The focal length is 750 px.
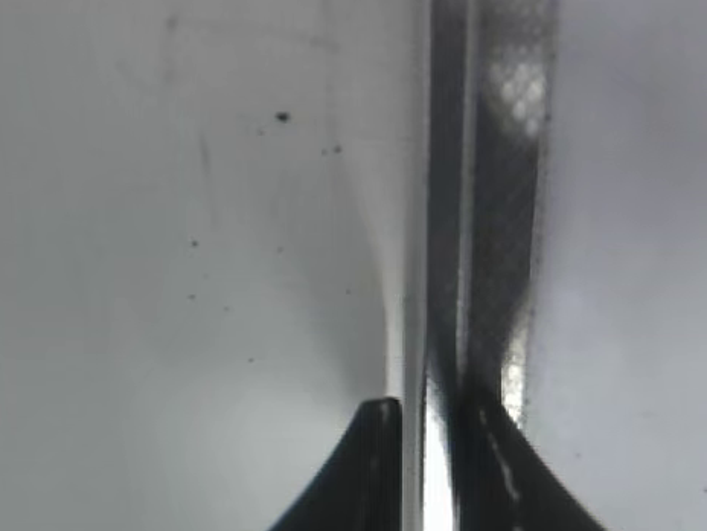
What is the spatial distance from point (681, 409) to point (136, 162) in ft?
0.301

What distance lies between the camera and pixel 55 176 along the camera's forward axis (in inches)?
4.27

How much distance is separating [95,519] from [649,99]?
0.111 metres

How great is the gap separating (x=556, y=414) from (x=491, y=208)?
3.7cm

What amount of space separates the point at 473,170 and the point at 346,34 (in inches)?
0.98

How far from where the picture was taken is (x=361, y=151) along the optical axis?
4.08 inches

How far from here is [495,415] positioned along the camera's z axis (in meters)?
0.107

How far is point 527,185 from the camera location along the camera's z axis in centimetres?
10.4

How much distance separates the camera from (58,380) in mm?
122

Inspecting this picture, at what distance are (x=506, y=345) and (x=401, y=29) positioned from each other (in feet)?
0.162

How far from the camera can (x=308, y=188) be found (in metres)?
0.107

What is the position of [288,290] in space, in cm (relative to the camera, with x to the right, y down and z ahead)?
(-1.0, 0.4, 11.5)

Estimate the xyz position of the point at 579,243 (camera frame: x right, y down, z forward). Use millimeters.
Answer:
(33, -3, 107)

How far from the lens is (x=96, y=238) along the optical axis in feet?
0.371

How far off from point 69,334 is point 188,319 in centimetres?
1.8

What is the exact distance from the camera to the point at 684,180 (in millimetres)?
103

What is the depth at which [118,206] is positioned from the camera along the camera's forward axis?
11.0 centimetres

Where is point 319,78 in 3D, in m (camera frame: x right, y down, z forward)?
(-0.005, -0.025, 0.100)
